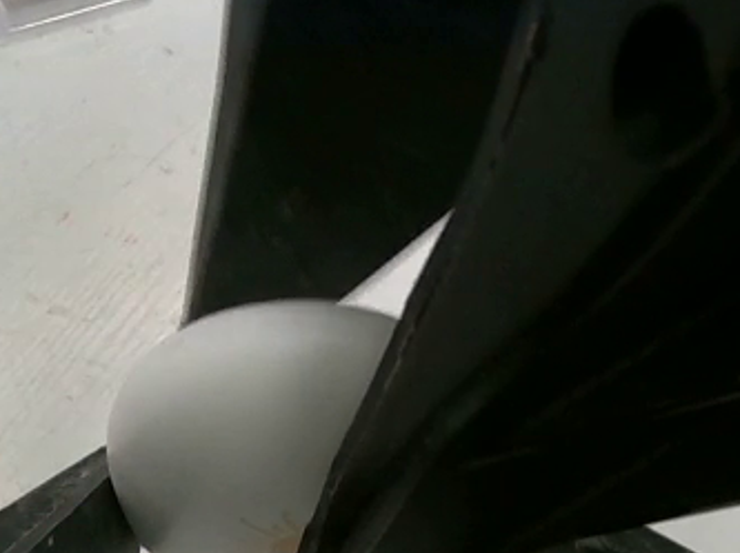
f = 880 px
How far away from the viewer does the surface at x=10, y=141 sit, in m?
0.294 meters

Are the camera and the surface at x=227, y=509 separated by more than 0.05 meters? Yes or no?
Yes

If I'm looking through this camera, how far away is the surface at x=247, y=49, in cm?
9.9 centimeters

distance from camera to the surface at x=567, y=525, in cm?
8.6 centimeters

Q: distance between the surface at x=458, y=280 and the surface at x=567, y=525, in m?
0.033 meters

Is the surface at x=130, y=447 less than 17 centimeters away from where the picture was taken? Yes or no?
Yes

